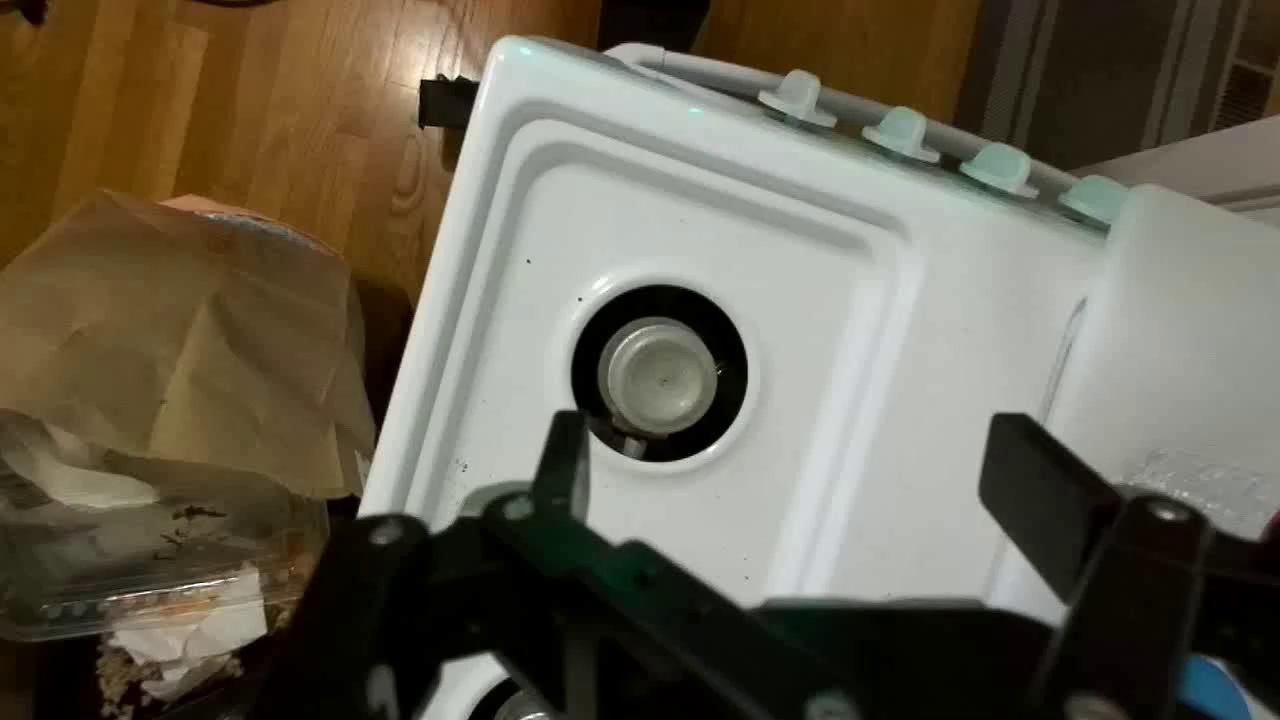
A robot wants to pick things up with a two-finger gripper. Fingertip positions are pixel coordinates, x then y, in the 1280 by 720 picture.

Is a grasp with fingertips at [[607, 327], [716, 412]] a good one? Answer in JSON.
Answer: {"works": true}

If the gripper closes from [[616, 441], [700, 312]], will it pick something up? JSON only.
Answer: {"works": true}

